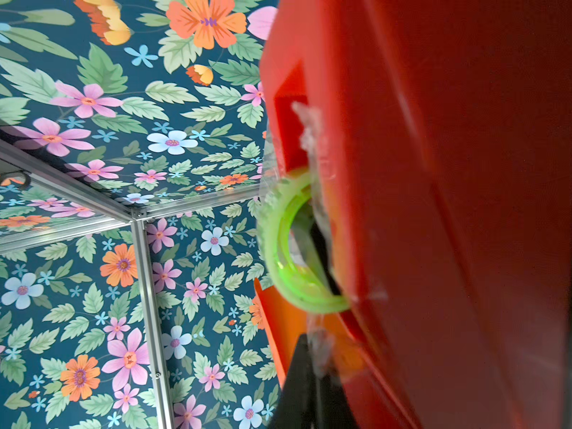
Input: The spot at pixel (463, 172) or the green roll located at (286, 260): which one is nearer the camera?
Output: The spot at pixel (463, 172).
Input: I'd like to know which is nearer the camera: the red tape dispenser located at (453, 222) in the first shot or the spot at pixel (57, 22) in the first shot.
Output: The red tape dispenser located at (453, 222) in the first shot.
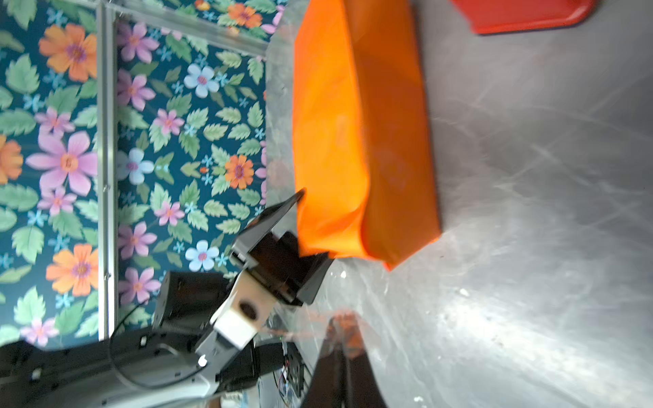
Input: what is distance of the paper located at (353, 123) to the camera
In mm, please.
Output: Roughly 152 mm.
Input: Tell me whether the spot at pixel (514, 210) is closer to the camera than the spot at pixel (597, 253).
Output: Nope.
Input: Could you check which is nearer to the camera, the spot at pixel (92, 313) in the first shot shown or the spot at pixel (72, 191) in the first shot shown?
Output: The spot at pixel (72, 191) in the first shot shown.
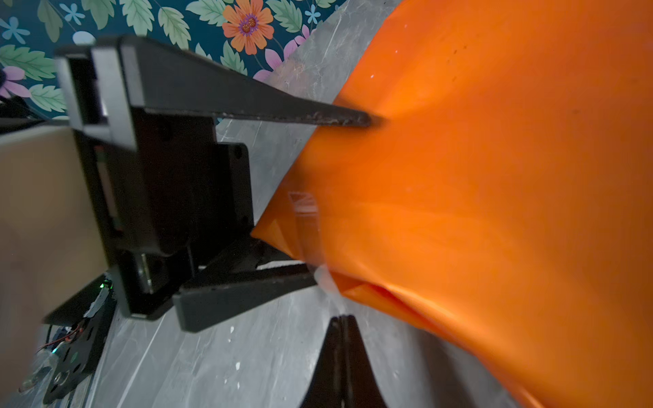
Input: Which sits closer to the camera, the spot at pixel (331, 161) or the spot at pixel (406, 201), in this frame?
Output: The spot at pixel (406, 201).
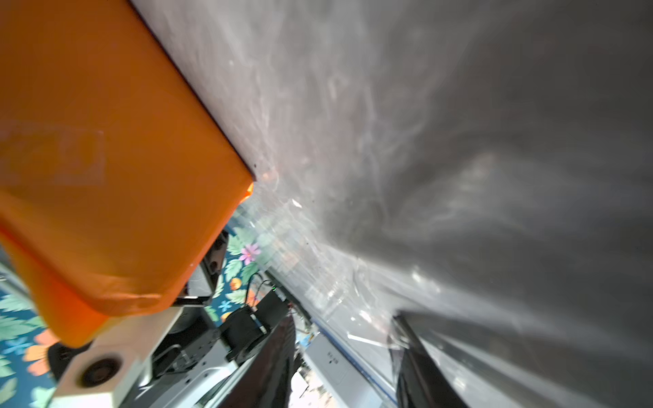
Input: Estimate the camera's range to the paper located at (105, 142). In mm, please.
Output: Roughly 79 mm.
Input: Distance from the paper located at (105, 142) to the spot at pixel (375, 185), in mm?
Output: Roughly 96 mm.
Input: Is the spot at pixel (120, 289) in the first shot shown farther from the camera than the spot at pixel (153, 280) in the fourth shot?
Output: Yep.
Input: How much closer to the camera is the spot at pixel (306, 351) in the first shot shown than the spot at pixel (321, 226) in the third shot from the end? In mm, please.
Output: 113 mm.
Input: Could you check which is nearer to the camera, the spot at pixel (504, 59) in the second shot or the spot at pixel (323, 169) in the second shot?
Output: The spot at pixel (504, 59) in the second shot.
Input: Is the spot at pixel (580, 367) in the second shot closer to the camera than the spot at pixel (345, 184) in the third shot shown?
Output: Nope.
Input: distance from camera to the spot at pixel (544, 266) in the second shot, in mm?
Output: Roughly 124 mm.
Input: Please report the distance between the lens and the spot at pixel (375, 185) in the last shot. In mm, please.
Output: Roughly 47 mm.
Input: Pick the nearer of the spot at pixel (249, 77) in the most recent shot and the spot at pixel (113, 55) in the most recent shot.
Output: The spot at pixel (249, 77) in the most recent shot.
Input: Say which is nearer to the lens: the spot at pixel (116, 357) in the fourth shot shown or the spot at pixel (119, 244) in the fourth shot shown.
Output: The spot at pixel (119, 244) in the fourth shot shown.
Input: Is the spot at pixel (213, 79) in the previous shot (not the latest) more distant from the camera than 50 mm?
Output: Yep.
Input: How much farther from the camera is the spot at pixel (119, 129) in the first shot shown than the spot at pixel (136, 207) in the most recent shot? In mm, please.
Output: 334 mm.
